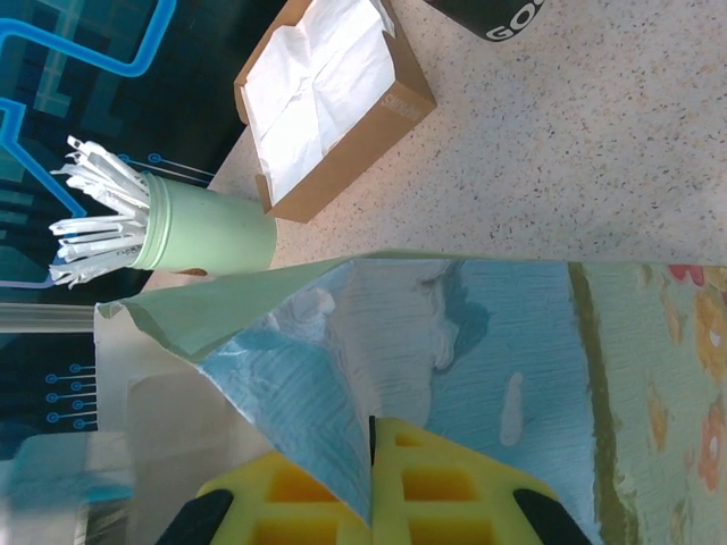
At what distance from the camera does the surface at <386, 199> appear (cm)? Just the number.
43.9

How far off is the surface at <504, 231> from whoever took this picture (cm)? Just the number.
34.7

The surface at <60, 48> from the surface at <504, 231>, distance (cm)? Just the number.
52.7

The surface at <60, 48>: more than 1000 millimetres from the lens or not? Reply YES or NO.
NO

